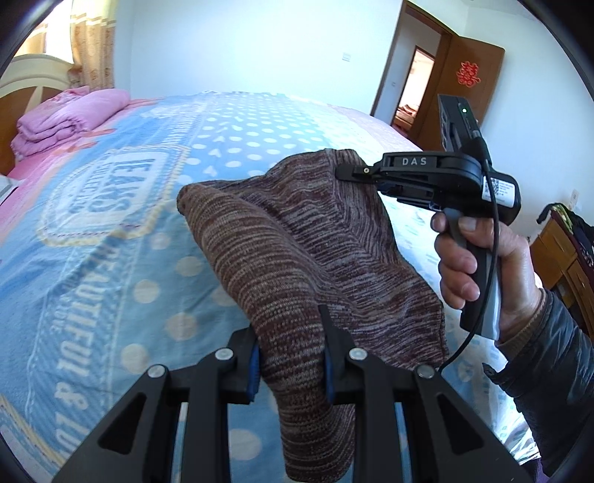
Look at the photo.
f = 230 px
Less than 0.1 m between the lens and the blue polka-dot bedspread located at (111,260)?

Nope.

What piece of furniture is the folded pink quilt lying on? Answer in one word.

Bed

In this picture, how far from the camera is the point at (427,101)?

1.916 m.

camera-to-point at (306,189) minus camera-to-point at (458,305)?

0.067 m.

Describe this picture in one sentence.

In a bedroom, a black gripper holds a brown striped knitted garment above a bed with a blue patterned cover, while a person's hand holds a second black gripping device on the right.

